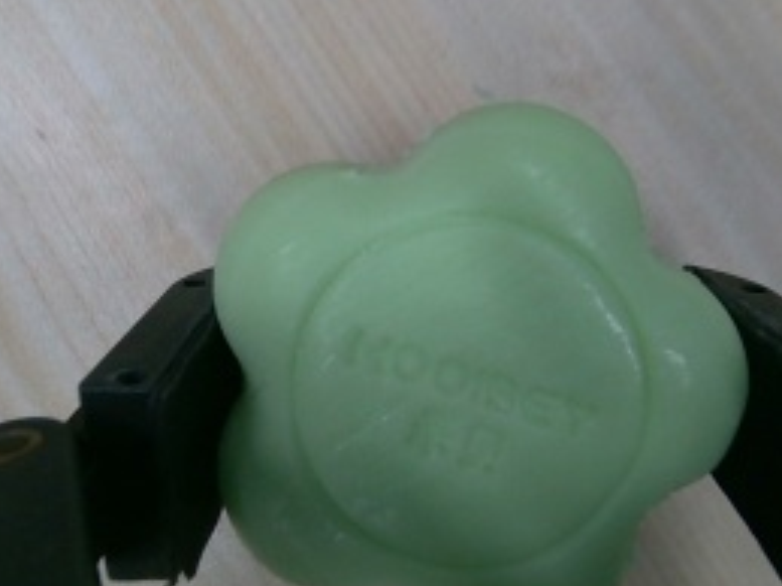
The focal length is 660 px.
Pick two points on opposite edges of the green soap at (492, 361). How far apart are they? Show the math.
Physical size ≈ 5.2 cm
Endpoints: (245, 369), (740, 354)
Size in the image = √((740 − 245)² + (369 − 354)²) = 495 px
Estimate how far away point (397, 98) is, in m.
0.119
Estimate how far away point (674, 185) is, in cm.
12.0
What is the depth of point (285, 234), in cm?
6.7
